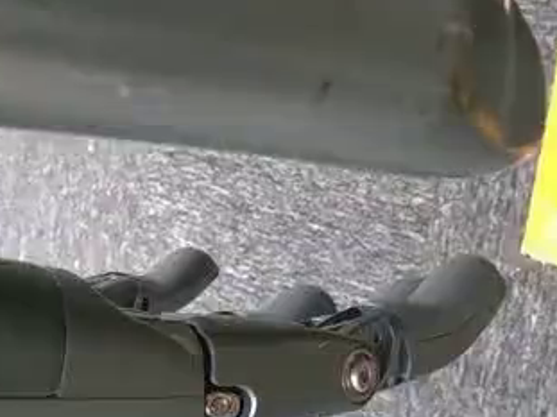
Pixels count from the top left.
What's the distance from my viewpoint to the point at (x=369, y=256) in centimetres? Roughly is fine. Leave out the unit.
72

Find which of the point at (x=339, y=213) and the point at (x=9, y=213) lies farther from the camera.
point at (x=9, y=213)

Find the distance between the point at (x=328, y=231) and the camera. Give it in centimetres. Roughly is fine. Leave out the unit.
76

